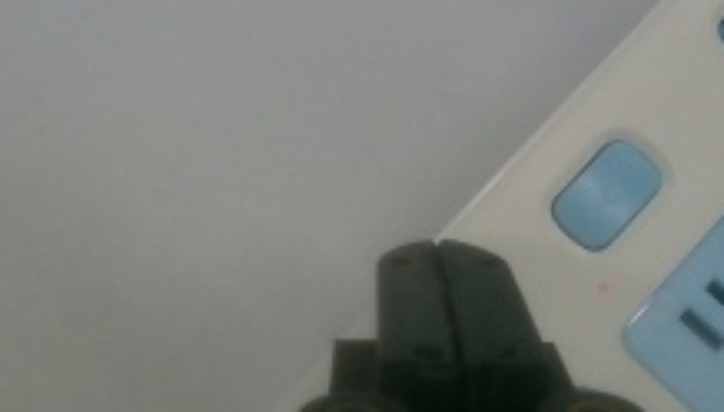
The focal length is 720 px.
hey which is further back, the spot at [200, 144] or the blue rocker switch at [606, 187]

The spot at [200, 144]

Tell me how far into the scene the spot at [297, 88] sits, measured from the camera. [centimeters] No need to be exact.

Around 16 cm

Please report the distance between the lens and the spot at [293, 343]. [centimeters] No need to be exact.

Around 15 cm

Who's closer to the camera, the spot at [486, 370] or the spot at [64, 224]?

The spot at [486, 370]

Estimate depth: the spot at [64, 154]. [centimeters] No need to be exact.

Around 16 cm

How far from the camera would you say the spot at [632, 164] is? [centimeters] No need to be exact.

Around 12 cm

